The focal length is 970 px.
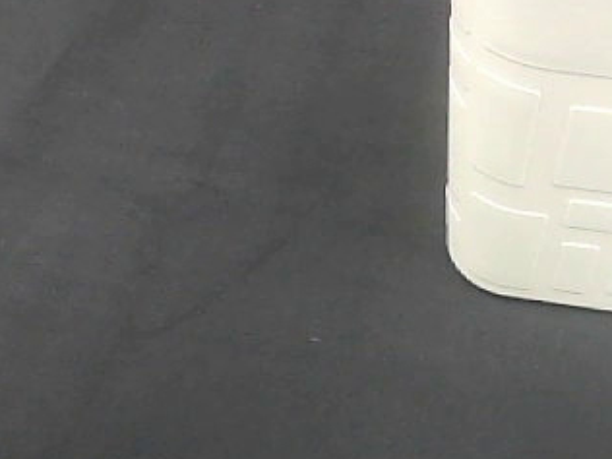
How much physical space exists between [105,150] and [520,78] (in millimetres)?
248

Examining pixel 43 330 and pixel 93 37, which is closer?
pixel 43 330

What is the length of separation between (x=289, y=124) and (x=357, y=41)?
81 millimetres

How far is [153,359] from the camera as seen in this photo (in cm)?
42.1

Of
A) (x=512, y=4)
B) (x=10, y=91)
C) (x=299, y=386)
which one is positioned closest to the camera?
(x=512, y=4)

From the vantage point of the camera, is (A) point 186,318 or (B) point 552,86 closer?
(B) point 552,86

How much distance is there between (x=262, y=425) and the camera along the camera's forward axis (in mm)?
396

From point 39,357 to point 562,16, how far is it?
256 millimetres

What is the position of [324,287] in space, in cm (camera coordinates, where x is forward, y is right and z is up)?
(44.4, 0.8, -2.7)

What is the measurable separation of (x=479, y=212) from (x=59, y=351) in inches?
7.37

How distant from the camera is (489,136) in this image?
360 mm

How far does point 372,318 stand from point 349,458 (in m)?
0.071

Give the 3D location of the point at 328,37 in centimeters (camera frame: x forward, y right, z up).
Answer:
(56.8, 1.3, 11.0)

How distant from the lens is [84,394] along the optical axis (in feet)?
1.344

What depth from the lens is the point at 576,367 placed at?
0.410 metres

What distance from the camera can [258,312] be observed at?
435 mm

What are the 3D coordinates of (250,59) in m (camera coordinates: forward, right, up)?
(0.557, -0.030, 0.095)

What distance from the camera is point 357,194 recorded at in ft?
1.586

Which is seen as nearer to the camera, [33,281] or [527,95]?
[527,95]

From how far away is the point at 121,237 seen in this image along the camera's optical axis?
1.533 ft

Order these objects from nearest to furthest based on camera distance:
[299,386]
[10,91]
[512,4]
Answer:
[512,4]
[299,386]
[10,91]

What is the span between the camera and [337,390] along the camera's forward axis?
15.99 inches

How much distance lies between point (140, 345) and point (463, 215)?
0.149m
